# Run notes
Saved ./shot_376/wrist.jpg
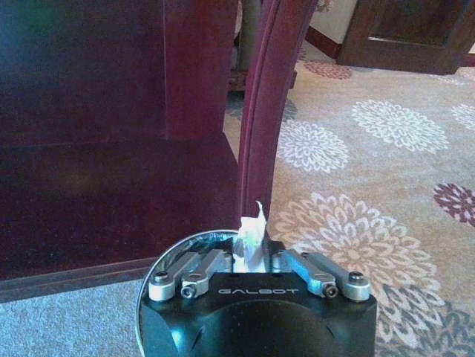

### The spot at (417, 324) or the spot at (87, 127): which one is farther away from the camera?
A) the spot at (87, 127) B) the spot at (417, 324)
A) the spot at (87, 127)

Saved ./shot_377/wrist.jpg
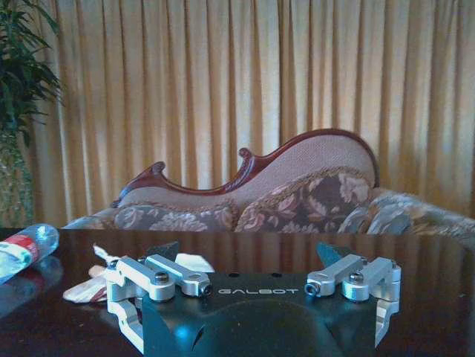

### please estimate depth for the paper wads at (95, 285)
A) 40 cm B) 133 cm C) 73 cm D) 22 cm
A) 40 cm

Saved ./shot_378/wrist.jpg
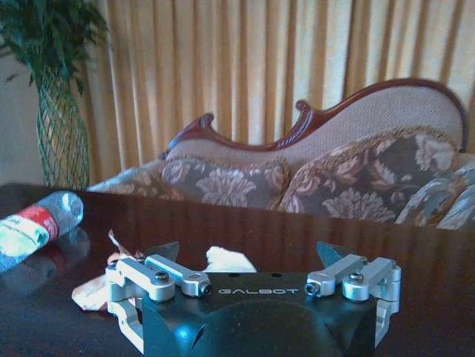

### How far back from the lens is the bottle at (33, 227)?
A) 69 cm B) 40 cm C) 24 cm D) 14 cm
B) 40 cm

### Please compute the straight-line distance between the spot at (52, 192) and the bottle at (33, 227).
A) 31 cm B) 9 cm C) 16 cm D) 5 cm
A) 31 cm

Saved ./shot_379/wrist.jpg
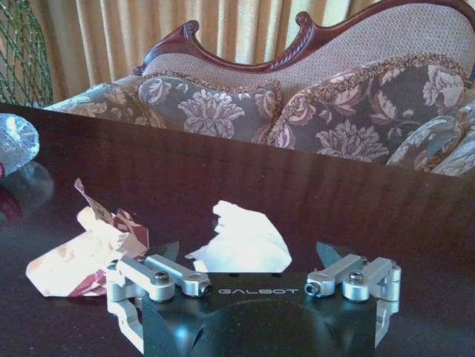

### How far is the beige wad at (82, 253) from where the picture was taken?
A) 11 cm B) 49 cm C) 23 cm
C) 23 cm

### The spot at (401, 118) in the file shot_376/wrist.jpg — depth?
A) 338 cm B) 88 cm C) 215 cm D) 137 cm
D) 137 cm

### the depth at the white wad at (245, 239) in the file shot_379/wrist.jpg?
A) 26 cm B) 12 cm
A) 26 cm

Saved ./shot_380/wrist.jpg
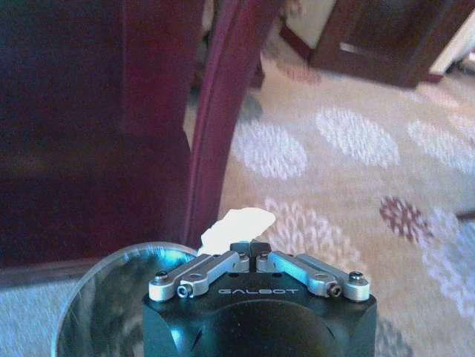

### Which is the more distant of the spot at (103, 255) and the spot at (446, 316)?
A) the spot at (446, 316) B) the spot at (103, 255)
A) the spot at (446, 316)

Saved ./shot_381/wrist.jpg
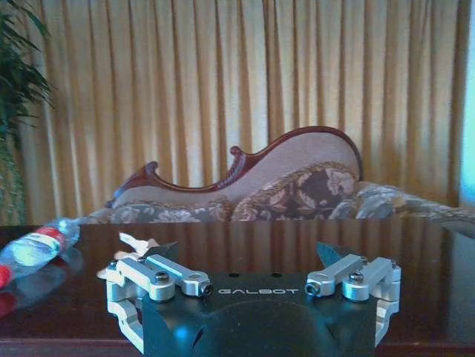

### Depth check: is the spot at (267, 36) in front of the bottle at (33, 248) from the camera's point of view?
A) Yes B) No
B) No

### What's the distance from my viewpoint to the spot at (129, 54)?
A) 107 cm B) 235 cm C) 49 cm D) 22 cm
B) 235 cm

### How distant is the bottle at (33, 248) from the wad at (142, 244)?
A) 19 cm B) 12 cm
A) 19 cm

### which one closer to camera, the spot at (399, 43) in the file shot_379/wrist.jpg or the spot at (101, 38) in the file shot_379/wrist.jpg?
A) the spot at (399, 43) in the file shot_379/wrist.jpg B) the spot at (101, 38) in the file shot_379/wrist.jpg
A) the spot at (399, 43) in the file shot_379/wrist.jpg

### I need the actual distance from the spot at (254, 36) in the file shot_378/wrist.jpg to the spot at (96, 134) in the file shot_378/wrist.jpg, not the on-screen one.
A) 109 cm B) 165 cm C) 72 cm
B) 165 cm

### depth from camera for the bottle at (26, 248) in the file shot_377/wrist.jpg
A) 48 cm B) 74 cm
A) 48 cm

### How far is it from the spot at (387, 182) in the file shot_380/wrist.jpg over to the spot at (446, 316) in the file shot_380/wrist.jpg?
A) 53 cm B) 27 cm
A) 53 cm

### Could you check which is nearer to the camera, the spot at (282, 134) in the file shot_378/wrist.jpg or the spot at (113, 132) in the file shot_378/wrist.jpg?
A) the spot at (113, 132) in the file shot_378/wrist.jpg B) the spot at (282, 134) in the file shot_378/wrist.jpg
B) the spot at (282, 134) in the file shot_378/wrist.jpg

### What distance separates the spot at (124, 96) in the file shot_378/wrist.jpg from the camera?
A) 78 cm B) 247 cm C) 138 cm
B) 247 cm

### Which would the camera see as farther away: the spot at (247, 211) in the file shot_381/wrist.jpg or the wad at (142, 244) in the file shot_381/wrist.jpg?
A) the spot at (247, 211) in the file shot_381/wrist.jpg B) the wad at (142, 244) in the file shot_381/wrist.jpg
A) the spot at (247, 211) in the file shot_381/wrist.jpg

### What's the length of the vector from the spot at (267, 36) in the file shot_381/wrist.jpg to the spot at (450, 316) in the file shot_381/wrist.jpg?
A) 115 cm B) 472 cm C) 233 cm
C) 233 cm

